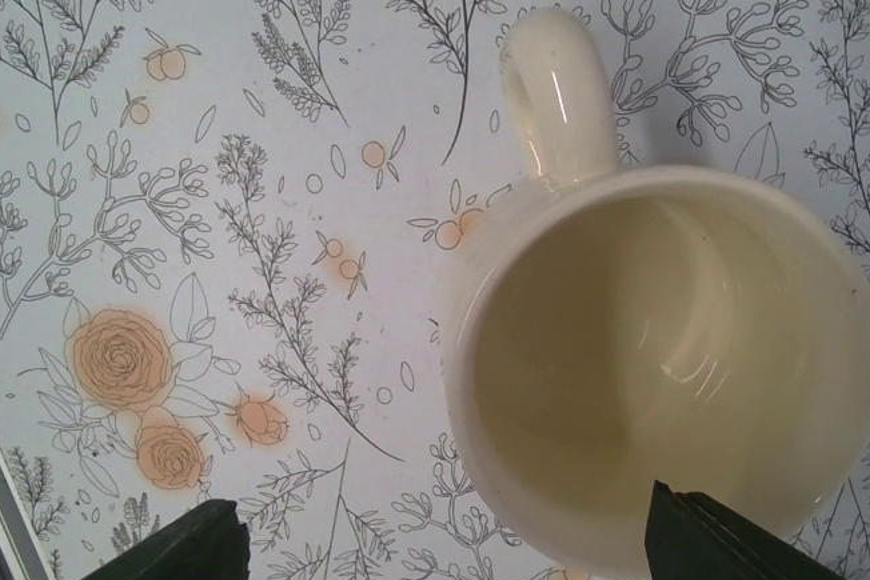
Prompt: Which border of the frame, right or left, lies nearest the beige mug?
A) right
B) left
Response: A) right

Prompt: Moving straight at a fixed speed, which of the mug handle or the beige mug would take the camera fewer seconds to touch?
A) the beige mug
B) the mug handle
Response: B) the mug handle

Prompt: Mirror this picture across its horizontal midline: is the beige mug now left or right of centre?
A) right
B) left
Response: A) right

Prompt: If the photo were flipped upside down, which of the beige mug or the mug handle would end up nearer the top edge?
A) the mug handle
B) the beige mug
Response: B) the beige mug

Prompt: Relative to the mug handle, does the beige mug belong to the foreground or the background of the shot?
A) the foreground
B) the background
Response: B) the background

